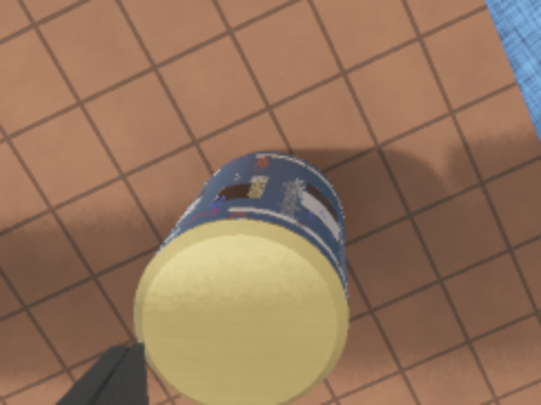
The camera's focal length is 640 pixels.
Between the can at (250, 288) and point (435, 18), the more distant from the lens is point (435, 18).
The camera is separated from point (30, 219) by 0.340 metres.
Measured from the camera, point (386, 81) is 0.301 metres away.
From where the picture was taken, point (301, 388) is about 0.229 metres away.
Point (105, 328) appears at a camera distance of 0.355 metres.
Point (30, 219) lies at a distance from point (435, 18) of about 0.222 metres.
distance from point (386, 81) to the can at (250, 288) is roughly 0.135 metres
